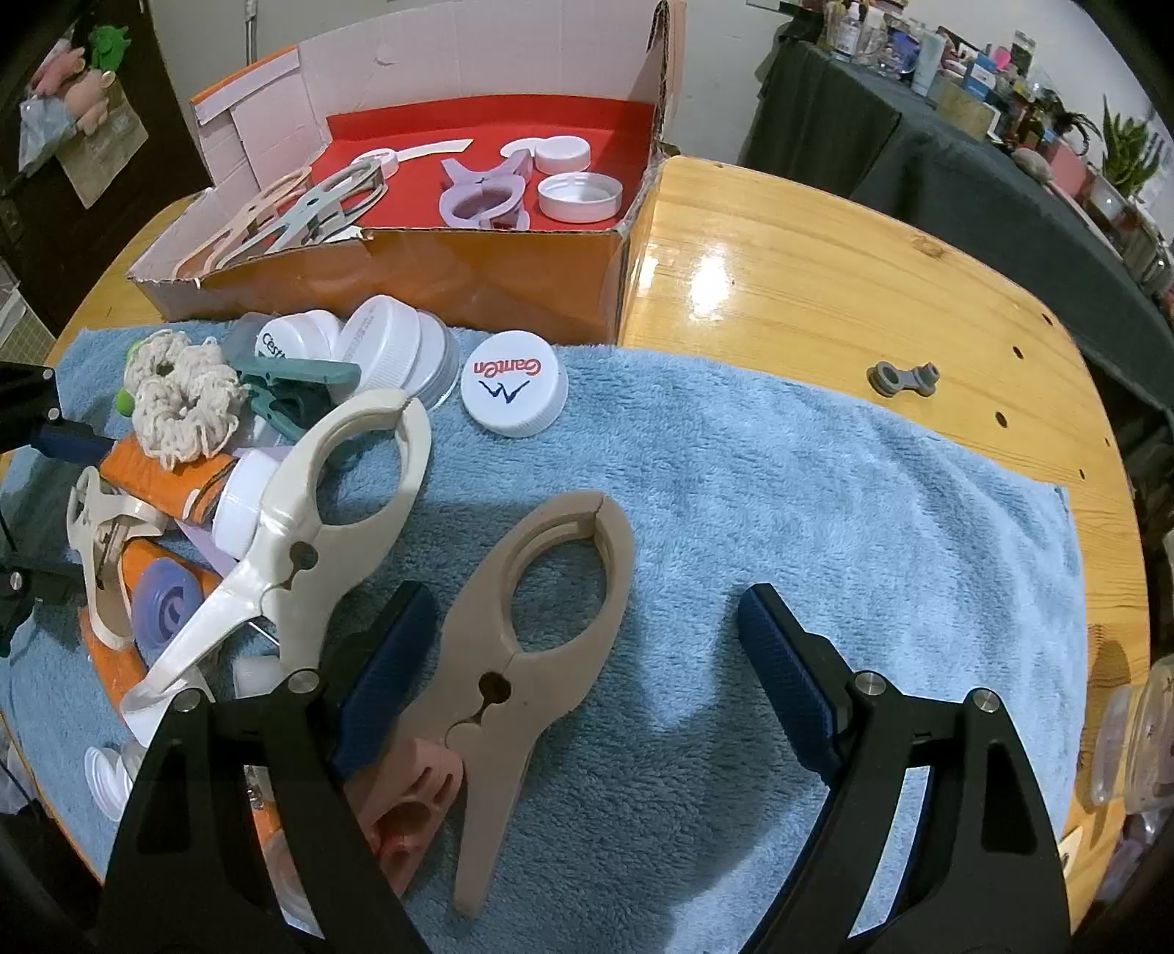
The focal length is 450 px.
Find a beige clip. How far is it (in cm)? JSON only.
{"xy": [491, 697], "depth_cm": 9.1}
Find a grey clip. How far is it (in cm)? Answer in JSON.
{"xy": [886, 379], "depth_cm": 15.1}
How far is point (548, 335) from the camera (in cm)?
14.4
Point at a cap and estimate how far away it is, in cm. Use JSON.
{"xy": [515, 379], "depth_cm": 12.6}
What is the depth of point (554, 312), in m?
0.134
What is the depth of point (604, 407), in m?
0.136
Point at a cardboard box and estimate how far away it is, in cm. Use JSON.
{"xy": [560, 286], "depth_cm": 12.4}
